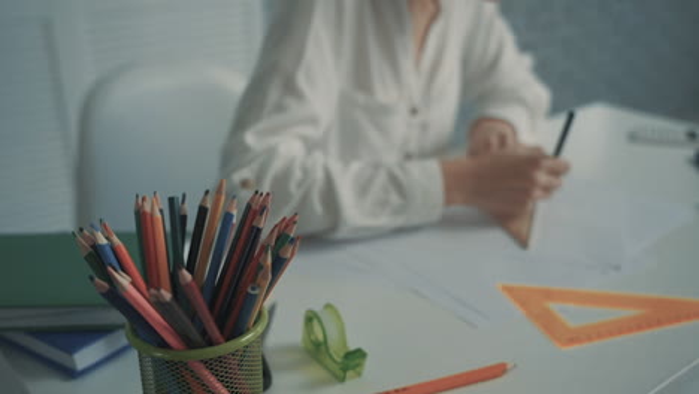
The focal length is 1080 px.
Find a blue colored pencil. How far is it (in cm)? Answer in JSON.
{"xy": [220, 249], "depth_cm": 76.4}
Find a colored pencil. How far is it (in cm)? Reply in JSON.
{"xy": [232, 257], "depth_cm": 77.0}
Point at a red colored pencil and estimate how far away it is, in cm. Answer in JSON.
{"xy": [126, 260], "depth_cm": 73.8}
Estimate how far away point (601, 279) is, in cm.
104.4
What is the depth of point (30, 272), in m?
0.93
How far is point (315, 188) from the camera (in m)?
1.12
